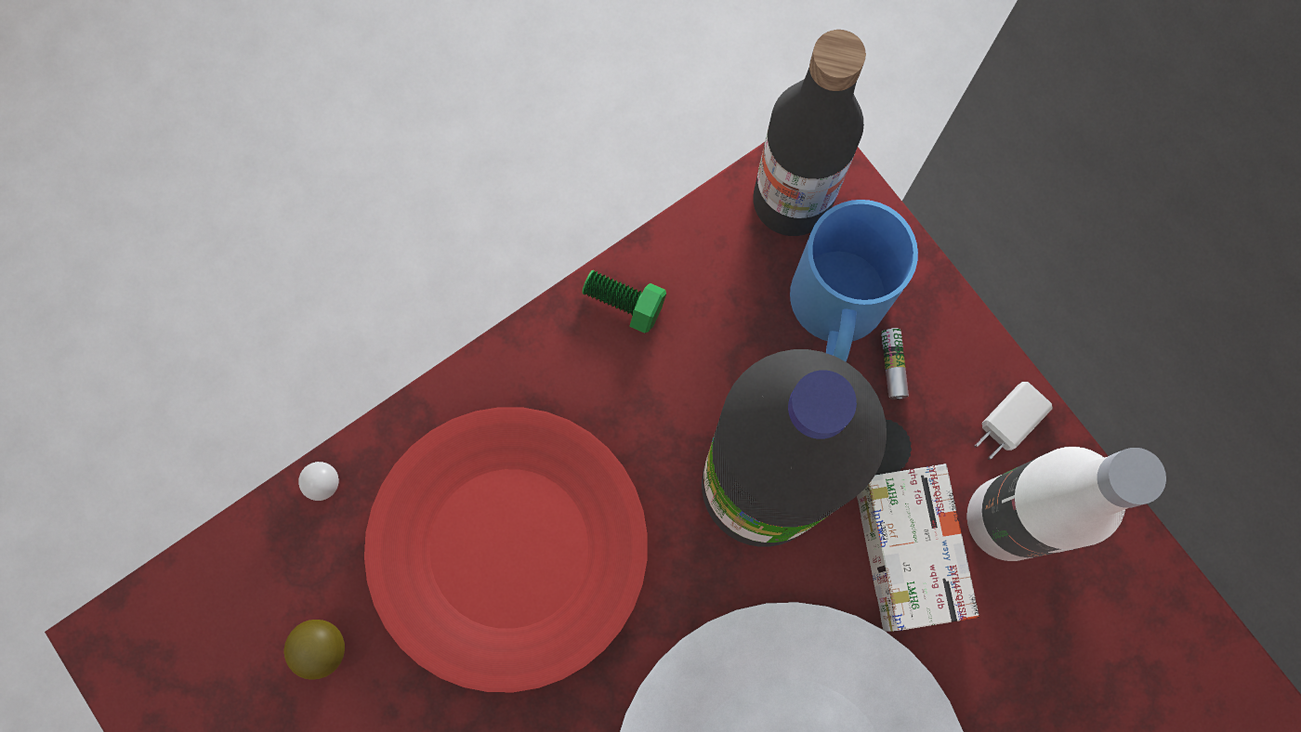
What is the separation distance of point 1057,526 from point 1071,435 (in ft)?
0.60

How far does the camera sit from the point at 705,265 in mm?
896

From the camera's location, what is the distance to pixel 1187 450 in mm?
1307

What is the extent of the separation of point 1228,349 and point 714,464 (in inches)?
25.74

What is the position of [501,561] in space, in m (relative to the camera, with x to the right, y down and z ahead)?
(-0.105, 0.137, 0.844)

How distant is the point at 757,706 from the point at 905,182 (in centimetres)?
98.5

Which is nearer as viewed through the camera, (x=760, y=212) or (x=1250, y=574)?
(x=760, y=212)

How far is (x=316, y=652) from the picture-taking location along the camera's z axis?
0.80 meters

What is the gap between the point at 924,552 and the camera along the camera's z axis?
0.80 meters

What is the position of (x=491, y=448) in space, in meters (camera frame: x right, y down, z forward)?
(-0.114, 0.059, 0.855)

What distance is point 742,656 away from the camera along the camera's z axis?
82.3cm

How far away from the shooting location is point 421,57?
1677 millimetres

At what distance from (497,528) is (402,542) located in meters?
0.07

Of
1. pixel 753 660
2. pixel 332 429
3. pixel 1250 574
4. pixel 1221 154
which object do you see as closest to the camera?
pixel 753 660

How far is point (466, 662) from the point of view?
818 millimetres

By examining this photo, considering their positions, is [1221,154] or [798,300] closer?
[798,300]

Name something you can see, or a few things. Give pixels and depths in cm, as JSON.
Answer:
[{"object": "bottle", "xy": [792, 447], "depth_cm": 58.5}, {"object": "box", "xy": [916, 549], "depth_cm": 79.8}]

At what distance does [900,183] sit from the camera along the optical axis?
1.64 metres
